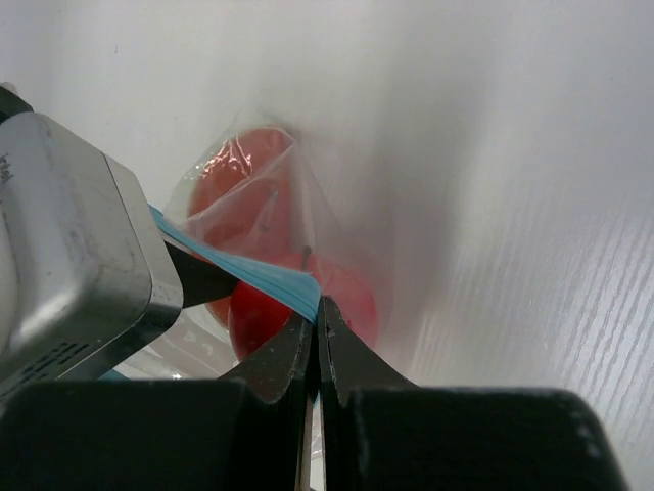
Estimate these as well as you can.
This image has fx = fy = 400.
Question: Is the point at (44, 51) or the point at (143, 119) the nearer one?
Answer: It looks like the point at (143, 119) is nearer.

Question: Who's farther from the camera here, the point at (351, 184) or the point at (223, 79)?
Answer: Looks like the point at (223, 79).

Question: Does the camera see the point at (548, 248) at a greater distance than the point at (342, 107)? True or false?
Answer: False

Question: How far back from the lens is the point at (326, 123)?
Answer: It's about 25.5cm away.

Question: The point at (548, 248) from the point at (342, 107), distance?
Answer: 14.3cm

